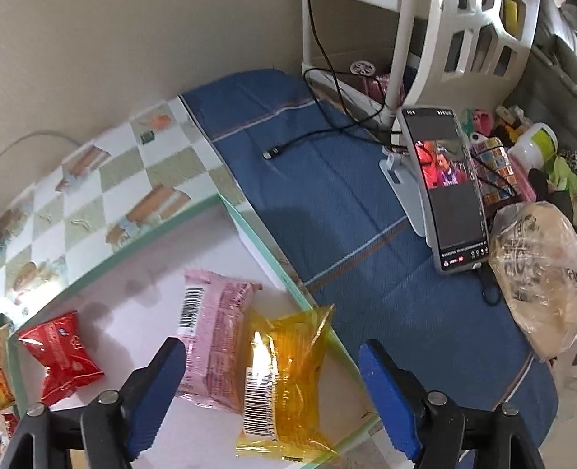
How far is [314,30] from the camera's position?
40.0 centimetres

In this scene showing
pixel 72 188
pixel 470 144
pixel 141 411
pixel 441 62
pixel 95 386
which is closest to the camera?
pixel 141 411

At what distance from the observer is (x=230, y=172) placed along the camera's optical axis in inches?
12.01

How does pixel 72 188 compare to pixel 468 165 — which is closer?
pixel 468 165

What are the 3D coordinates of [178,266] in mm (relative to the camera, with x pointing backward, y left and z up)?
(-240, 101, -28)

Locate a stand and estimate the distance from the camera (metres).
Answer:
[407,195], 0.284 metres

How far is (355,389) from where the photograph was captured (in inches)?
7.08

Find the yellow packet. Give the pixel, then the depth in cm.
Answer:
(288, 393), 14.3 cm

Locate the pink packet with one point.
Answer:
[216,332]

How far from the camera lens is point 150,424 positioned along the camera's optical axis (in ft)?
0.202

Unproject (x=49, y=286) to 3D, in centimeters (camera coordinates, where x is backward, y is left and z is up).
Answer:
(-22.7, 27.3, -5.1)

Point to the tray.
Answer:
(265, 246)

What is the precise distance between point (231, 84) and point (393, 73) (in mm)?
262

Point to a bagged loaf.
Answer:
(541, 273)

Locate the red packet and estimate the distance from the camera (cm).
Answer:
(60, 361), 15.3 cm

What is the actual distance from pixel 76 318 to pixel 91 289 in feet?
0.117

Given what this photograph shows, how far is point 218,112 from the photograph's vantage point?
37.0 centimetres

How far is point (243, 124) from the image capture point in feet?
1.154

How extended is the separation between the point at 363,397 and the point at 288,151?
0.269 metres

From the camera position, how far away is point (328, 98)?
394 millimetres

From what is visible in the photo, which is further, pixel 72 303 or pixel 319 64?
pixel 319 64

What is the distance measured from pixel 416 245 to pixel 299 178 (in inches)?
5.51

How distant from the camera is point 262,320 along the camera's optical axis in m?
0.183
